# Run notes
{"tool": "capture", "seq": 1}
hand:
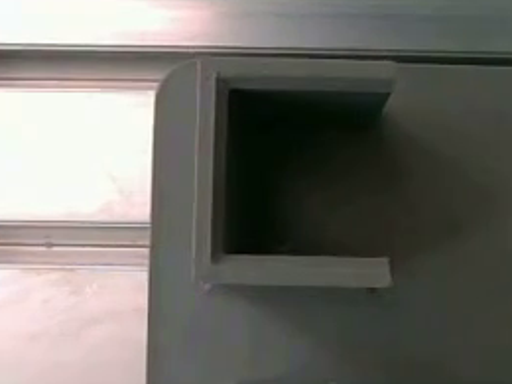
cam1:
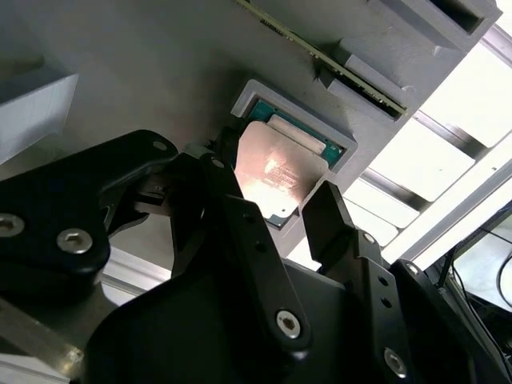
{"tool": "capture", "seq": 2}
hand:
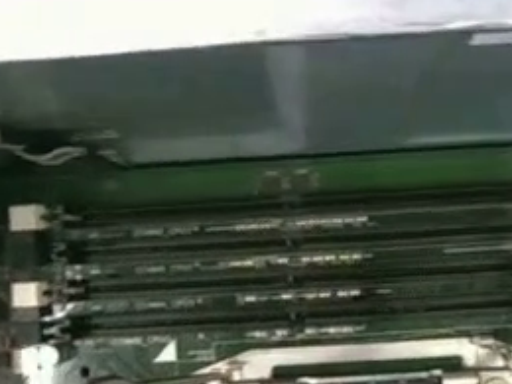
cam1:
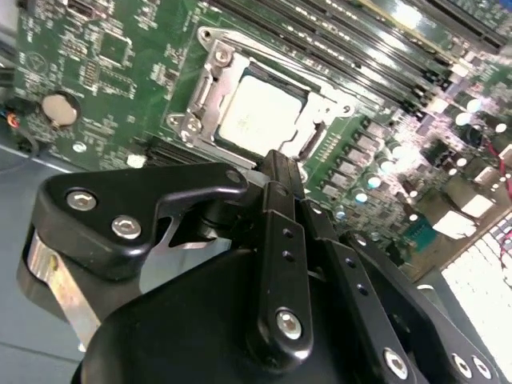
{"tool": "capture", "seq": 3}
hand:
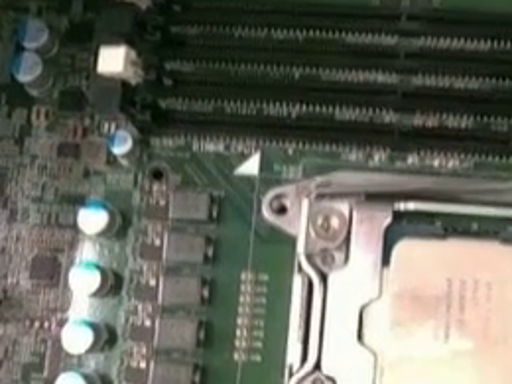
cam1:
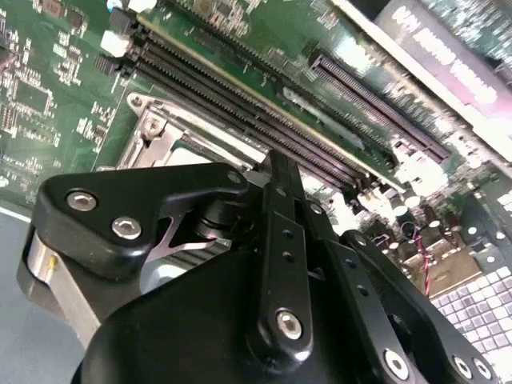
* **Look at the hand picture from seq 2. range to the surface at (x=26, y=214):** 20.8 cm
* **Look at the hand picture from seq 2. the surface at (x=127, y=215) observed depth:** 22.2 cm
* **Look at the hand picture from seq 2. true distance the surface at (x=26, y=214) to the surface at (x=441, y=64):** 12.3 cm
